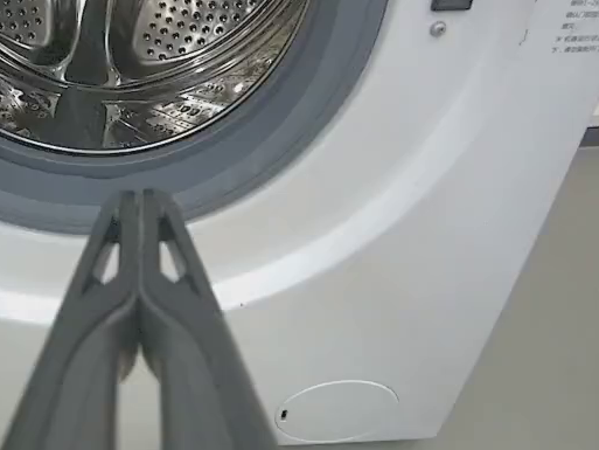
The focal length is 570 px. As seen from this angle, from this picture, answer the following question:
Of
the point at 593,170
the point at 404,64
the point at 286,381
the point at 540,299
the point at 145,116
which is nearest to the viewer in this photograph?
the point at 404,64

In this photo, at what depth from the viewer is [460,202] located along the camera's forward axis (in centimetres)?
41.3

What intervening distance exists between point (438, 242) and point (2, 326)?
1.074 feet

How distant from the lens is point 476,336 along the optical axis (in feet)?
1.719

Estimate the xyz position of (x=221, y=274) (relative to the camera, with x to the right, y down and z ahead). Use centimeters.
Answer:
(-6.1, 3.9, 44.5)

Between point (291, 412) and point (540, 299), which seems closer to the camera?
point (291, 412)

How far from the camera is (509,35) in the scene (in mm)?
345

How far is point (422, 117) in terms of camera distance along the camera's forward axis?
1.262ft

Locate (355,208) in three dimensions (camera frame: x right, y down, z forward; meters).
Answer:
(0.036, -0.012, 0.423)

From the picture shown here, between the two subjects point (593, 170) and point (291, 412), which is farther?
point (593, 170)

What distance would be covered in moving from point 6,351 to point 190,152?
0.221m

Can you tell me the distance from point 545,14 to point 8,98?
0.367m

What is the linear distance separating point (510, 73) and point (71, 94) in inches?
12.04

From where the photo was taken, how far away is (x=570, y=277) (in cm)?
87.5

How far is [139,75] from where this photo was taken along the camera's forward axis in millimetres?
426

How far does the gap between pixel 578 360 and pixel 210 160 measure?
56.8 centimetres

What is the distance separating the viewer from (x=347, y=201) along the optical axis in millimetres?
421

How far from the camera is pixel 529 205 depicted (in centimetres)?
42.8

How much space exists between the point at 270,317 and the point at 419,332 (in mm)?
127

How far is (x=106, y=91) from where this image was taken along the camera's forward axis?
0.428m

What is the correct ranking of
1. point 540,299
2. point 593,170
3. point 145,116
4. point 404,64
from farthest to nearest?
1. point 593,170
2. point 540,299
3. point 145,116
4. point 404,64

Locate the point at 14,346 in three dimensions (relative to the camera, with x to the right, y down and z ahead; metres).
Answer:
(-0.225, 0.100, 0.428)
